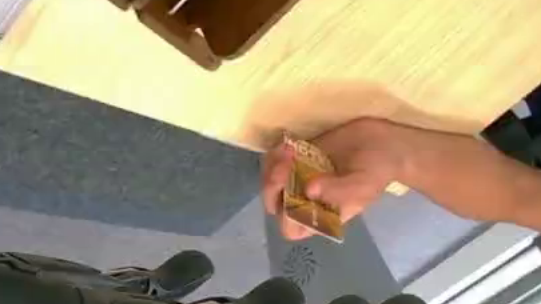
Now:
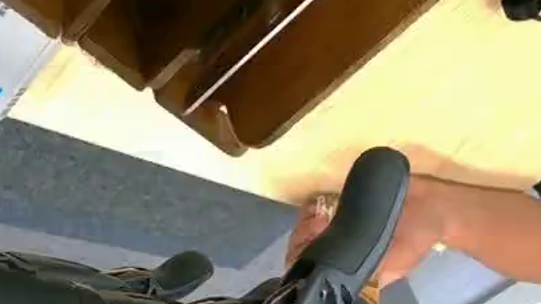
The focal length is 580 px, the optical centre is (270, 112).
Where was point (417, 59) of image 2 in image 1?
[372, 4]
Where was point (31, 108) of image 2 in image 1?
[7, 56]
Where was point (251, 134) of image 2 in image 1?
[225, 46]
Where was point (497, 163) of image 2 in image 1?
[449, 107]
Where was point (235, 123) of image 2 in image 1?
[210, 40]
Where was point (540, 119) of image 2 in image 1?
[487, 63]
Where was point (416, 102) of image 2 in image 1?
[372, 47]
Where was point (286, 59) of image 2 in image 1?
out of view
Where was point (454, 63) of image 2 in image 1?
[406, 8]
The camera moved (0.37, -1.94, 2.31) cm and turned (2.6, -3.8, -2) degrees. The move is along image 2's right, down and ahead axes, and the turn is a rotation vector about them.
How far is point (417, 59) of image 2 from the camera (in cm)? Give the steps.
Match in image 1: (372, 4)
Lens distortion: small
Corrected for the turn = (372, 4) rotated by (-2.6, 3.8, 2) degrees = (415, 34)
Shift in y = 34 − 59 = -25 px
Pixels from centre = 34 − 112 = -78 px
Depth = (focal length × move down − pixels from centre × move ahead) ÷ shift = (580 × (-1.94) − (-78) × 2.31) ÷ (-25) = (-1125.2 − (-180.18)) ÷ (-25) = -945.02 ÷ (-25) = 37.8 cm
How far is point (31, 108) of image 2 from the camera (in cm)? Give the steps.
Match in image 1: (7, 56)
Lens distortion: small
Corrected for the turn = (7, 56) rotated by (-2.6, 3.8, 2) degrees = (55, 75)
Shift in y = 75 − 108 = -33 px
Pixels from centre = 75 − 112 = -37 px
Depth = (focal length × move down − pixels from centre × move ahead) ÷ shift = (580 × (-1.94) − (-37) × 2.31) ÷ (-33) = (-1125.2 − (-85.47)) ÷ (-33) = -1039.73 ÷ (-33) = 31.5 cm
